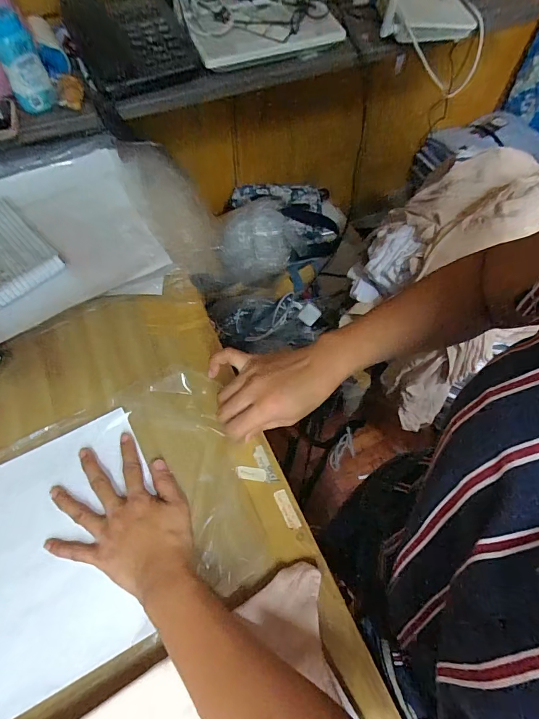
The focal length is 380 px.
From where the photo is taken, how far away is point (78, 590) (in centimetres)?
32.2

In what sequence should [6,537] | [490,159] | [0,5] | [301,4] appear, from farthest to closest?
[490,159] → [301,4] → [0,5] → [6,537]

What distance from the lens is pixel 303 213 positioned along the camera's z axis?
1.005m

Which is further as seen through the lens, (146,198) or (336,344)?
(146,198)

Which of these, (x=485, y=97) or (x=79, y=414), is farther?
(x=485, y=97)

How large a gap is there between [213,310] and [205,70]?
371 millimetres

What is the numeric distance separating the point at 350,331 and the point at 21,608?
0.373m

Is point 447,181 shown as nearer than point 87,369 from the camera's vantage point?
No

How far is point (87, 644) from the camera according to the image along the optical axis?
0.303 m

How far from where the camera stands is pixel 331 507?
116.5cm

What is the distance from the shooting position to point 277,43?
1.961ft

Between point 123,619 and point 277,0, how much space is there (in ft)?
2.705

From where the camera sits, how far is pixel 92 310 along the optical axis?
1.432 ft

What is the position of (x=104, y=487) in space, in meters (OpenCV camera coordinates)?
(-0.151, 0.118, 0.345)

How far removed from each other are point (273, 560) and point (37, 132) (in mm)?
635

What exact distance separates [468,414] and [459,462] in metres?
0.028

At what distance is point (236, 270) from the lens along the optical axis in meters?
0.750

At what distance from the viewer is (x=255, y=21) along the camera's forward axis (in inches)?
23.85

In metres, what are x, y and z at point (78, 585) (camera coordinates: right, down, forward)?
(-0.167, 0.199, 0.324)

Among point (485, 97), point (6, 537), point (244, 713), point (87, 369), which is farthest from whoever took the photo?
point (485, 97)

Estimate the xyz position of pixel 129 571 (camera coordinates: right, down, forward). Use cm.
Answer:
(-11.2, 17.1, 29.9)

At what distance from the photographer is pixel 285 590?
0.301m

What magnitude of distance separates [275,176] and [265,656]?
105.1 cm
